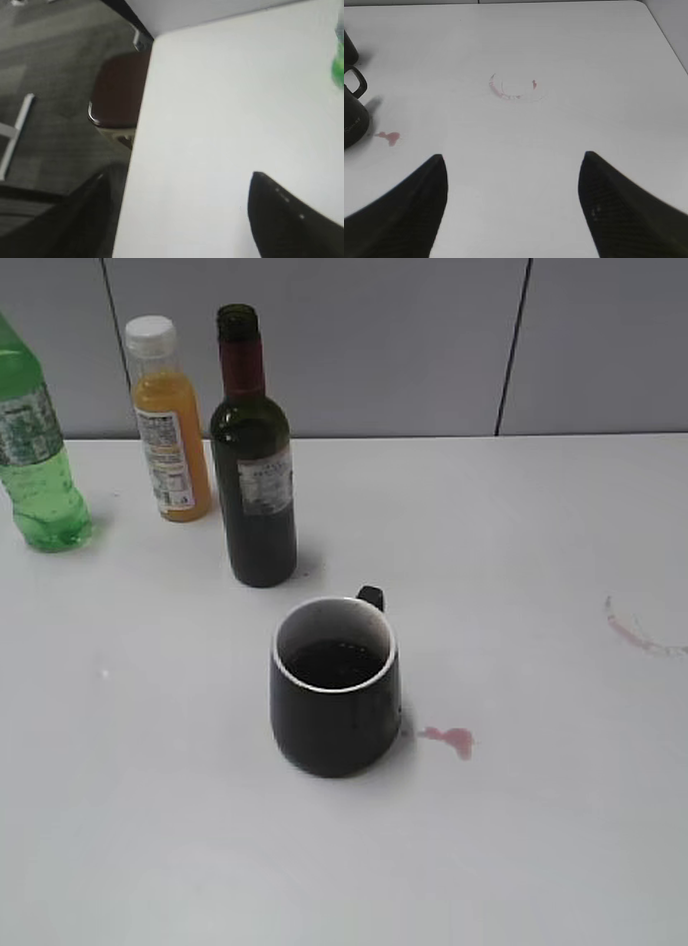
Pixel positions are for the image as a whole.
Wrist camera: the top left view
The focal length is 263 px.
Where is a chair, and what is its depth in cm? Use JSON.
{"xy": [116, 97], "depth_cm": 87.3}
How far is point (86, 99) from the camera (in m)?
1.62
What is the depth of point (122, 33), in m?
1.74
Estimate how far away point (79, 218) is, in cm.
8.6
